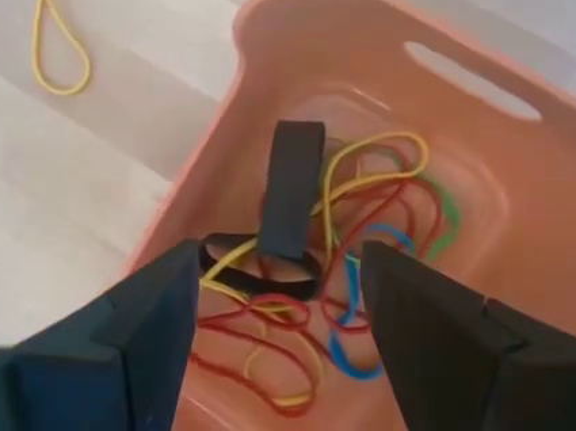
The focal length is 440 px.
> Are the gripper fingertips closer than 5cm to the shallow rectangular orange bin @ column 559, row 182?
no
